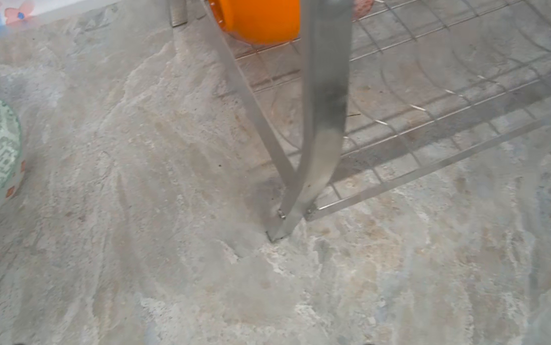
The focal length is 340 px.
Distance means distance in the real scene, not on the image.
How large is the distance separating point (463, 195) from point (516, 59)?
182 mm

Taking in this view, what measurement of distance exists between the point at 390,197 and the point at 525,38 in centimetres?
26.1

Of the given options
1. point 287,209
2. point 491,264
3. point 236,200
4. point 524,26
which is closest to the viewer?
point 287,209

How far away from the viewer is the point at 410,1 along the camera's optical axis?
45.5 centimetres

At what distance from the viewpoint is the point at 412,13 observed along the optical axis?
449 mm

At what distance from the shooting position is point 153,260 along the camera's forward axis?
276 millimetres

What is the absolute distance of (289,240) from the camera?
0.31m

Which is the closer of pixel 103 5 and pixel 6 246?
pixel 6 246

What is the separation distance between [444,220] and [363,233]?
0.244 feet

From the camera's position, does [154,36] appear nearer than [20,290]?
No

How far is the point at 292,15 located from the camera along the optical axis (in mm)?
291

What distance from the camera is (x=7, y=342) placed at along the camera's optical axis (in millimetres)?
227

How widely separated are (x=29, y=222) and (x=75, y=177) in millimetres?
55

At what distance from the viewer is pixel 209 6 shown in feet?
1.04

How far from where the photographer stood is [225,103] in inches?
13.92

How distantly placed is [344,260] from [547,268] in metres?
0.17

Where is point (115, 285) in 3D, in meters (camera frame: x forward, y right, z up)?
(0.261, -0.134, -0.089)

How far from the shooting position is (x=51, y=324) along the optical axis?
239mm

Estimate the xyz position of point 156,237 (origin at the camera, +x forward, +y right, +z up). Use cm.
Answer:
(28.4, -10.7, -5.4)

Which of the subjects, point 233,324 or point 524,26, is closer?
point 233,324

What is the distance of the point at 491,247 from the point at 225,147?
0.798 ft

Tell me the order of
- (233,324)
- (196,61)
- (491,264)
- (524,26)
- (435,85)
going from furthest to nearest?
(524,26)
(435,85)
(196,61)
(491,264)
(233,324)

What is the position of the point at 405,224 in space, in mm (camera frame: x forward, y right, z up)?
(334, 109, -43)
